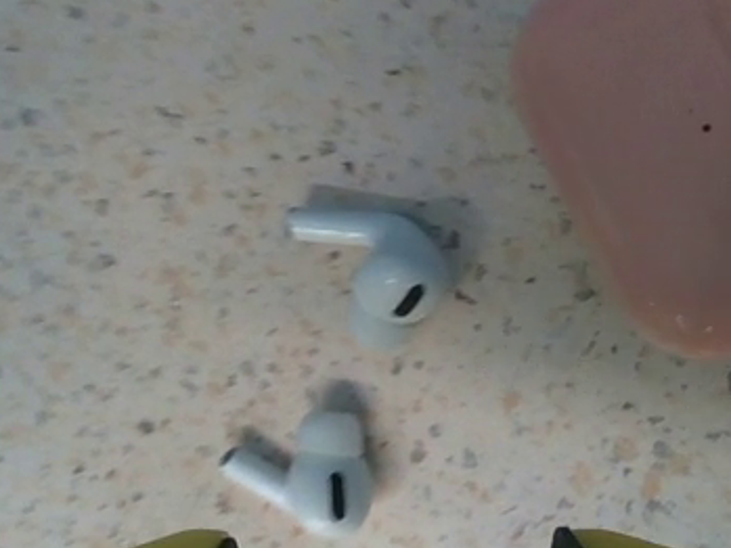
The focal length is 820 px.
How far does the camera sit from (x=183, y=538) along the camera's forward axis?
3.40 inches

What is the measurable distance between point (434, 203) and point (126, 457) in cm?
9.0

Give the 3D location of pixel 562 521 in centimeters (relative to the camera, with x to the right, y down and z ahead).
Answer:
(3.3, 4.2, 13.8)

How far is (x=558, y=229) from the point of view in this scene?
0.442 feet

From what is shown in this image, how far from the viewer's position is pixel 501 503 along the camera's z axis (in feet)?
0.47

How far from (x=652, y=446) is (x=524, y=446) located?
0.069 ft

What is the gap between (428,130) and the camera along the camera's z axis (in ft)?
0.47

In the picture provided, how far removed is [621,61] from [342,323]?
0.07 meters

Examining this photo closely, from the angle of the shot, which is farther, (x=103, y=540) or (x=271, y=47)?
(x=103, y=540)

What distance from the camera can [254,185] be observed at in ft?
0.52

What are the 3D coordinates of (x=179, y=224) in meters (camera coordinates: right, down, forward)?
(-0.038, -0.010, 0.168)

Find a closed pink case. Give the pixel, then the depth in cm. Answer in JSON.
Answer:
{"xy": [729, 124], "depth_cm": 10.3}

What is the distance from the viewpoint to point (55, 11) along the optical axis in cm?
17.8

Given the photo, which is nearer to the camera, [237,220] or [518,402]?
[518,402]

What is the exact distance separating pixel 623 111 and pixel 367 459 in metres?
0.08

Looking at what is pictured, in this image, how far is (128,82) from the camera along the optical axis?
0.17 metres

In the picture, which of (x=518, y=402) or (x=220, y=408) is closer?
(x=518, y=402)

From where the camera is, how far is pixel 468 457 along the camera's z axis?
0.475 ft
